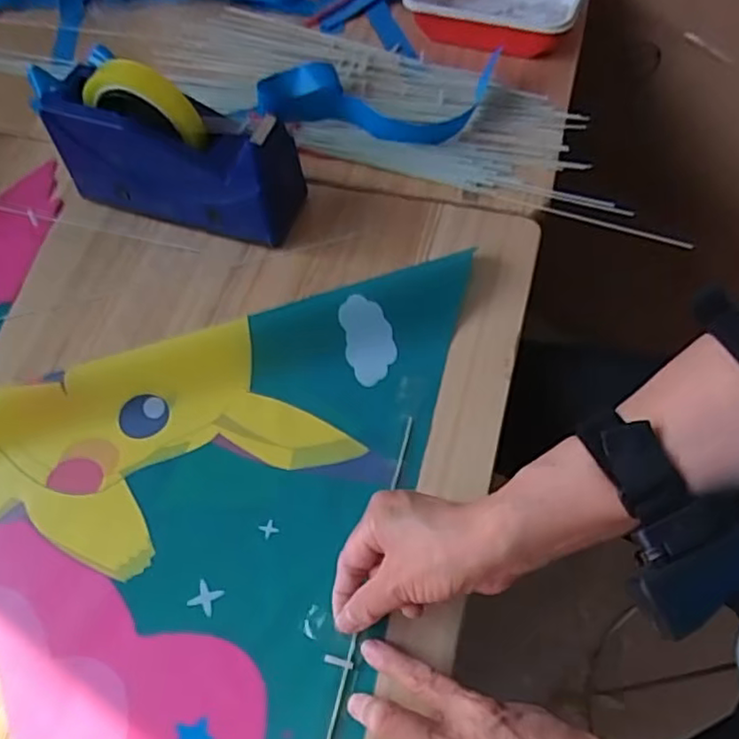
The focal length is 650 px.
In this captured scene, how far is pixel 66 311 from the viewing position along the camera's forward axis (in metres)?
0.540

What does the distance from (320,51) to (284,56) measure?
0.129 feet

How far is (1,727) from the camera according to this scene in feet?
1.225

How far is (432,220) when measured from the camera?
575 mm

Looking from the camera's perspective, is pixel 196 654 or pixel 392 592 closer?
pixel 392 592

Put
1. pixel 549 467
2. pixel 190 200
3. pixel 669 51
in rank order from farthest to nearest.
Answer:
1. pixel 669 51
2. pixel 190 200
3. pixel 549 467

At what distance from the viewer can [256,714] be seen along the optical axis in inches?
14.78

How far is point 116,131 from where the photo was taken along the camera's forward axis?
0.516 meters

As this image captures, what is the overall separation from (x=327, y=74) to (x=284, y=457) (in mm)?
392

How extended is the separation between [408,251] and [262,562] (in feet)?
0.962

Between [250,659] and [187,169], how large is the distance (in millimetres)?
371

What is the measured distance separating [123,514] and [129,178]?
11.38 inches

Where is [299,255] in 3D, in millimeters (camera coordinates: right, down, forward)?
(-60, -96, 555)

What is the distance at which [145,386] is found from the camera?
484mm

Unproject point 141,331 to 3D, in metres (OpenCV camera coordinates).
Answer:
(-0.194, -0.032, 0.545)

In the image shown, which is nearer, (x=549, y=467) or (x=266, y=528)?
(x=549, y=467)

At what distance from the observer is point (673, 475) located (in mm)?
296

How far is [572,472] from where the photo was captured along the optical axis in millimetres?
313

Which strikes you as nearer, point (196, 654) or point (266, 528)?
point (196, 654)

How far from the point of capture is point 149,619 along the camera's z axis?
405 millimetres

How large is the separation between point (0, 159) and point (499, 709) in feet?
2.217

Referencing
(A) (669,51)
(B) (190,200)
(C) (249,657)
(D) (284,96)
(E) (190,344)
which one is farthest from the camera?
(A) (669,51)

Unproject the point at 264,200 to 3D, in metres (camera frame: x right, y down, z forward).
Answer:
(-0.084, -0.135, 0.523)
